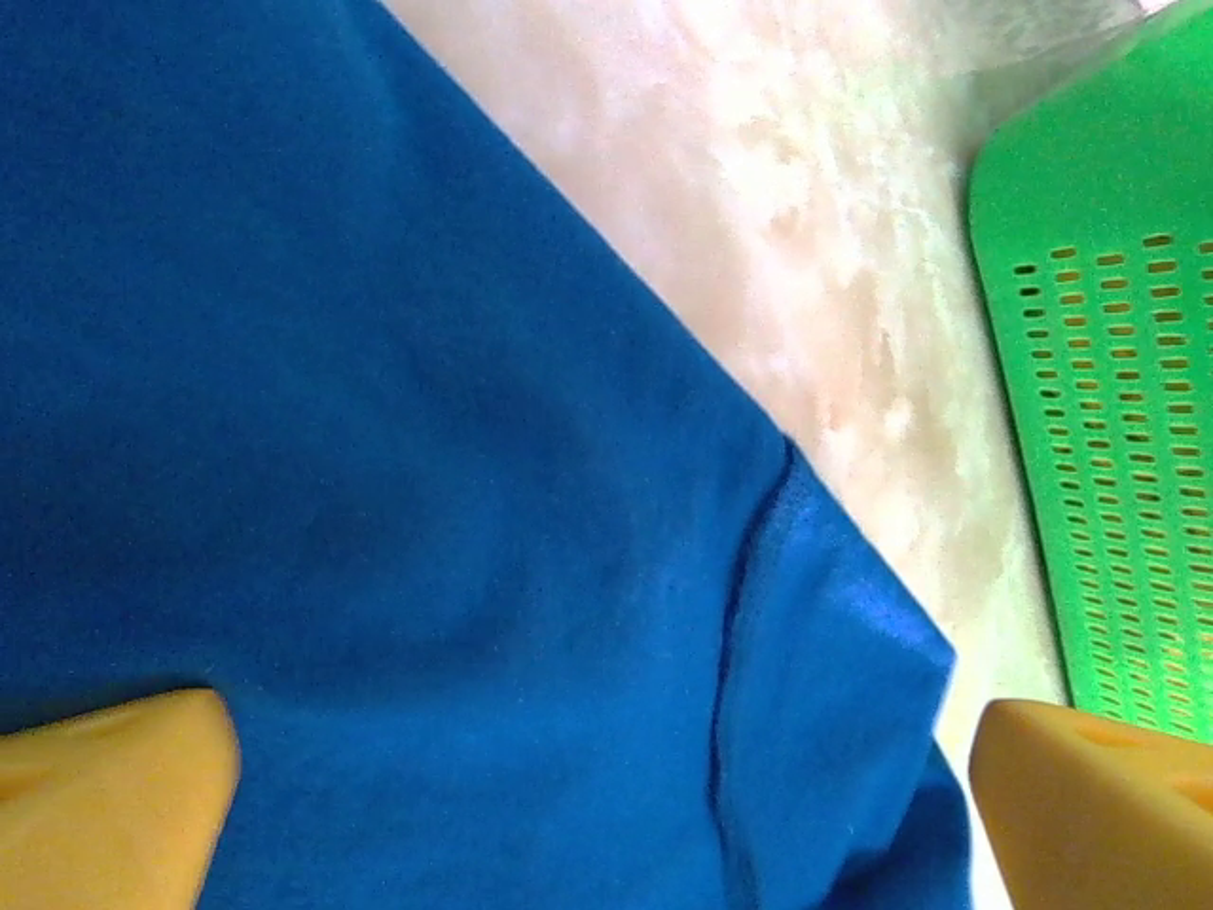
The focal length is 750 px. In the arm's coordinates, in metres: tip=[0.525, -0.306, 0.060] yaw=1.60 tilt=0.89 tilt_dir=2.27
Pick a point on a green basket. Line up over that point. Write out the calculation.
Green basket: at (1119, 380)
Spot straight below the gripper: (463, 687)
Gap right in the picture ≈ 0.204 m
Gap up in the picture ≈ 0.066 m
Picture right, in the arm's axes = (cos(yaw), sin(yaw)) = (cos(1.60), sin(1.60)) = (-0.029, 1.000)
Picture up, in the arm's axes = (-sin(yaw), cos(yaw)) = (-1.000, -0.029)
Move = gap right * picture right + gap up * picture up = 0.204 * (-0.029, 1.000) + 0.066 * (-1.000, -0.029) = (-0.072, 0.202) m
Goal = tip + move = (0.525, -0.306) + (-0.072, 0.202) = (0.453, -0.104) m
Distance to move = sqrt((-0.072)^2 + 0.202^2) = 0.214 m
Lined up to begin with (within 0.02 m)? 0.214 >= 0.02, so no
